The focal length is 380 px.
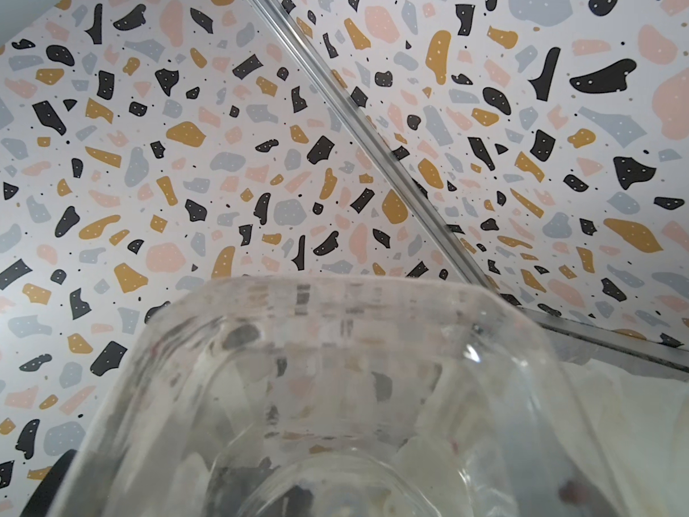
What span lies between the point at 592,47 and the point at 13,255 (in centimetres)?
81.9

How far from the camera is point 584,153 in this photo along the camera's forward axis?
1.405ft

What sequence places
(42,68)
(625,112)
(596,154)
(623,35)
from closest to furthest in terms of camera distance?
1. (623,35)
2. (625,112)
3. (596,154)
4. (42,68)

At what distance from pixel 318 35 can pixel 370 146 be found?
207 millimetres

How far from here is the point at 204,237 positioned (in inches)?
26.98

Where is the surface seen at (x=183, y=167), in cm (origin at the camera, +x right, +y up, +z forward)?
(-28.6, 15.2, 66.5)

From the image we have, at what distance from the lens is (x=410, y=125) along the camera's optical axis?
62.9 centimetres

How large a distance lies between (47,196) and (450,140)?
2.145ft

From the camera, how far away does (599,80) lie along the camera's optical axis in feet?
1.177

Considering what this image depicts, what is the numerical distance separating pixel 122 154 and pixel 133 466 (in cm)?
68.1

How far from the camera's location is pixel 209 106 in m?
0.665

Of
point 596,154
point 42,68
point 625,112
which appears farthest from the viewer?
point 42,68

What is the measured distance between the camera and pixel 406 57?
1.717ft

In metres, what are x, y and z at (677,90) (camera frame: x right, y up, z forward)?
(0.285, 0.135, 0.318)

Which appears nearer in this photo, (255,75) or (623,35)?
(623,35)

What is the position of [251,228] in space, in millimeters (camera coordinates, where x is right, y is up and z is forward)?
(-173, 54, 707)

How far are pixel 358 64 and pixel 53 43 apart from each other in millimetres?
498

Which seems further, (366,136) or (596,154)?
(366,136)

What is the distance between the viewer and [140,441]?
0.105m

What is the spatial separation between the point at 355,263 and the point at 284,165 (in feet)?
0.749

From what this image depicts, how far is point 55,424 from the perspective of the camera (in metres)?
0.634

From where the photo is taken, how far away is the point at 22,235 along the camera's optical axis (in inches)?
23.83

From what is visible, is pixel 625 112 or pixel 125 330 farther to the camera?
pixel 125 330
